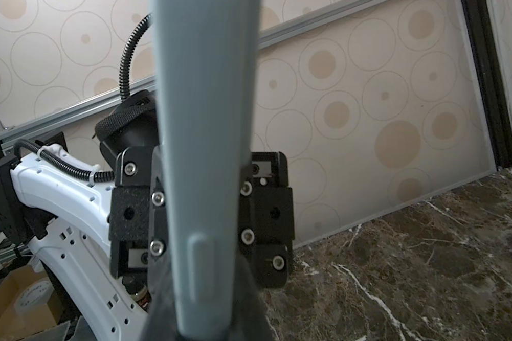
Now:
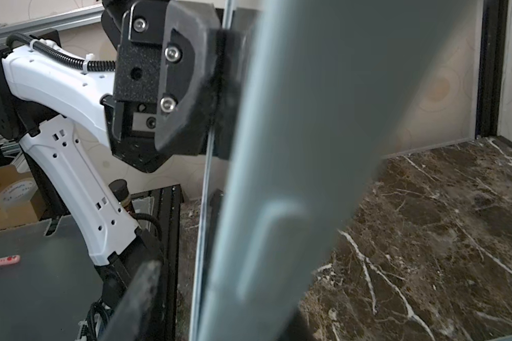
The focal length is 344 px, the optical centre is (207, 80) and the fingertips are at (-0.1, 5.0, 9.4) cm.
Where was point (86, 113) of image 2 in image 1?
[92, 227]
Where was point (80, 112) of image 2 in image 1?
[86, 225]
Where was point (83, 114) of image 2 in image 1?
[89, 227]
